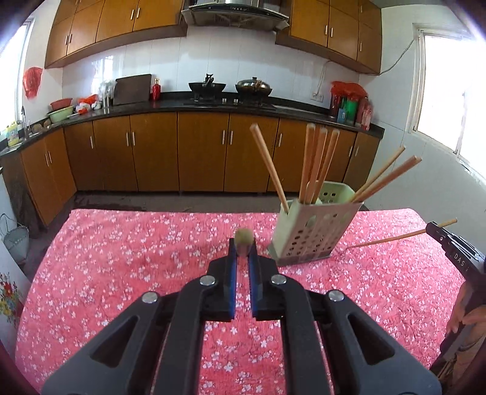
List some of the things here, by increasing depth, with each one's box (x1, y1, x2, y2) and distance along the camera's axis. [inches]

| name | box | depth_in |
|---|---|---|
| light green plastic basket | [269, 182, 362, 266] | 11.1 |
| metal pot with lid | [235, 77, 272, 98] | 52.4 |
| dark cutting board | [113, 74, 152, 105] | 55.3 |
| red bottle | [361, 103, 373, 131] | 56.4 |
| red bottle | [152, 78, 161, 101] | 56.8 |
| red plastic bag | [331, 81, 368, 101] | 59.7 |

